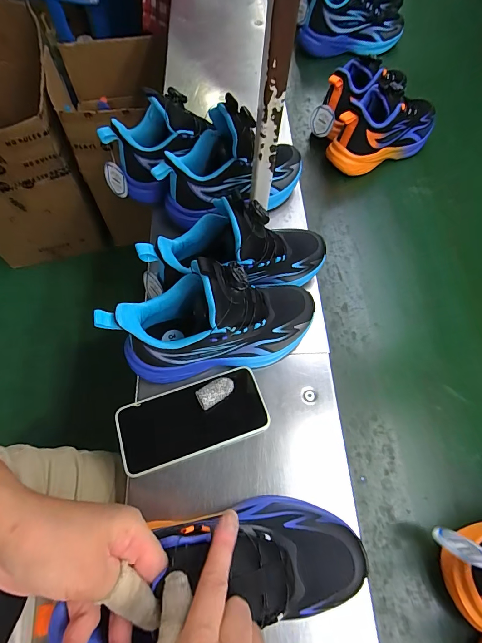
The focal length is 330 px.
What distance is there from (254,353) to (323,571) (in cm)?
20.9

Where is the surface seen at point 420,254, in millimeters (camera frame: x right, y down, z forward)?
(282, -104, 523)

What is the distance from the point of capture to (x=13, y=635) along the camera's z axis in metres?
0.261

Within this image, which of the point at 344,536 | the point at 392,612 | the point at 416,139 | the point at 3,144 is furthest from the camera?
the point at 3,144

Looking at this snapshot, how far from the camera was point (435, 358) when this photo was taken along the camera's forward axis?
45.3cm

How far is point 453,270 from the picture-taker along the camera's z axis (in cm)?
52.4

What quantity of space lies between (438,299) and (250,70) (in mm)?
594

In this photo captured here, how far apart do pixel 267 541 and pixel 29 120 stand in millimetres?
1064

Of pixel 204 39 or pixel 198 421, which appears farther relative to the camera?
pixel 204 39

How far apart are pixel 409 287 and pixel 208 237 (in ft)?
1.010

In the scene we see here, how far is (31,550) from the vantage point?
0.188 metres

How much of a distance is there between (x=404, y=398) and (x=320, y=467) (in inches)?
5.78

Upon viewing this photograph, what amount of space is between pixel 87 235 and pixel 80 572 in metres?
1.241

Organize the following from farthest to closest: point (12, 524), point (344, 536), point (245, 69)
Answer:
point (245, 69) > point (344, 536) > point (12, 524)

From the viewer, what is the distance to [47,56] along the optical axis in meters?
1.025

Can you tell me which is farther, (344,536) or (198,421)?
(198,421)

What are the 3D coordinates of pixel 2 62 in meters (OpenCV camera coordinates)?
(-0.863, -0.937, 1.211)

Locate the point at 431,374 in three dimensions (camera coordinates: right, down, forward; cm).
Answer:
(25.2, 7.0, 44.2)

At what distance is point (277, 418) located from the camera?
0.385 m

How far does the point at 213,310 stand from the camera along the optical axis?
0.300 meters

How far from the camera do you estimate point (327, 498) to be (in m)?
0.351

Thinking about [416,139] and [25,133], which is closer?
[416,139]

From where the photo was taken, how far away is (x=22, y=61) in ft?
3.950
